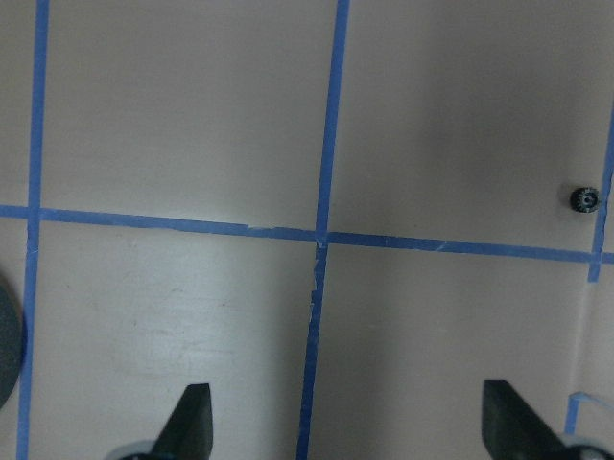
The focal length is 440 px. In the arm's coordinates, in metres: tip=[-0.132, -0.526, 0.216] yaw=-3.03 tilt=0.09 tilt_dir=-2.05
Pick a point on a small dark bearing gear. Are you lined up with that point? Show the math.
Small dark bearing gear: at (585, 196)
Where the gripper would land: (313, 288)
Offset right in the picture: about 0.233 m
Offset up in the picture: about 0.076 m
Picture right, in the arm's axes = (cos(yaw), sin(yaw)) = (cos(-3.03), sin(-3.03)) = (-0.994, -0.111)
Picture up, in the arm's axes = (-sin(yaw), cos(yaw)) = (0.111, -0.994)
Move = offset right * picture right + offset up * picture up = 0.233 * (-0.994, -0.111) + 0.076 * (0.111, -0.994) = (-0.223, -0.101) m
Goal = tip + move = (-0.132, -0.526) + (-0.223, -0.101) = (-0.355, -0.627) m
Distance to move = sqrt((-0.223)^2 + (-0.101)^2) = 0.245 m
Lined up (within 0.02 m)? 0.245 >= 0.02, so no
